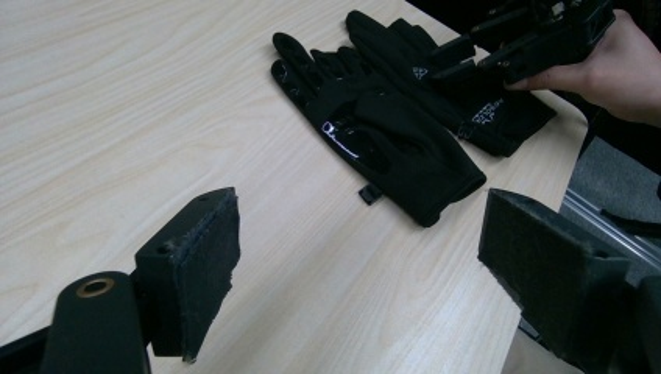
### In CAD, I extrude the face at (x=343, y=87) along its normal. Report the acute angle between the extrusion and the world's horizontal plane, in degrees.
Approx. 81°

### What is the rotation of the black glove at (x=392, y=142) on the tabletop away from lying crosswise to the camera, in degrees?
Approx. 51°

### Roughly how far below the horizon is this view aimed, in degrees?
Approx. 56°

